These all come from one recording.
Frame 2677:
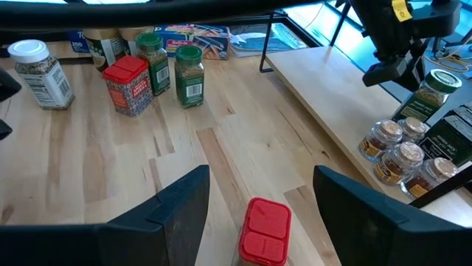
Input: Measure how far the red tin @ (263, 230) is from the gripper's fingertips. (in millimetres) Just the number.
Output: 154
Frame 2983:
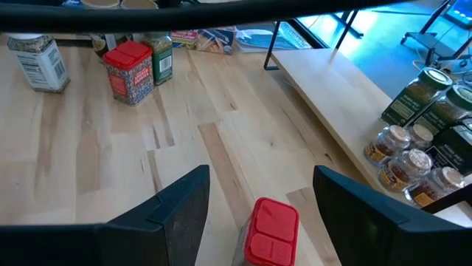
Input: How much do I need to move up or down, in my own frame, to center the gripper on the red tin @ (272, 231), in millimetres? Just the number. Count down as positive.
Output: +112
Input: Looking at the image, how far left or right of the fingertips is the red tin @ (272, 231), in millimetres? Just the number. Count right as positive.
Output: +20
